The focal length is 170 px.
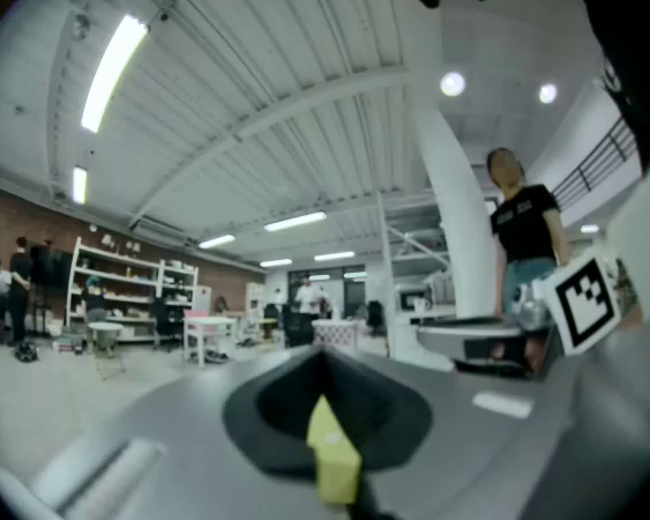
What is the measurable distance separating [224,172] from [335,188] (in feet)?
5.458

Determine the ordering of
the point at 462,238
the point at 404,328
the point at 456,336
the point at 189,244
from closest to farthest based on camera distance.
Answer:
the point at 456,336 → the point at 462,238 → the point at 404,328 → the point at 189,244

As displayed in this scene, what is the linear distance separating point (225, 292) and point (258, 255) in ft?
5.048

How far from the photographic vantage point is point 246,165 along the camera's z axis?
2.005 meters

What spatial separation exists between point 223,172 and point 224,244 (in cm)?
309.1

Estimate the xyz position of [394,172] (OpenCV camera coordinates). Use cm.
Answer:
(99.0, -123.7, 223.6)

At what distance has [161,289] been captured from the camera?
9.587ft

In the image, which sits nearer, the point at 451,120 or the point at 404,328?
the point at 451,120

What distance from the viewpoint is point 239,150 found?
5.734 feet

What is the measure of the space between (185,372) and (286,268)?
417.9cm

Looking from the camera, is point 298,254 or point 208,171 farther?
point 298,254

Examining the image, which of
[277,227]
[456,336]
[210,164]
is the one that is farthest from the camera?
[277,227]

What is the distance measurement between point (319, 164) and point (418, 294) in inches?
75.21

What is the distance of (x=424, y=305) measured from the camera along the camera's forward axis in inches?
44.35

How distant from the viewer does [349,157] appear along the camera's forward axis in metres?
1.996

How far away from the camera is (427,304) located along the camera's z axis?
114.5 cm

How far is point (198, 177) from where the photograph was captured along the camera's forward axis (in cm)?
203.8

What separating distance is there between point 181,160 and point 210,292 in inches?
144.90

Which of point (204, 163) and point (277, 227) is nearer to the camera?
point (204, 163)

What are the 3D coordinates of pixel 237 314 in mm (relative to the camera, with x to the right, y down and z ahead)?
(-2710, 1712, 4887)

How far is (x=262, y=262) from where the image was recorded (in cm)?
529.4

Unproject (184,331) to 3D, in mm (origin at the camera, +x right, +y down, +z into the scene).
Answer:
(-3097, 1583, 3020)

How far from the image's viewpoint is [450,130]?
0.985 meters
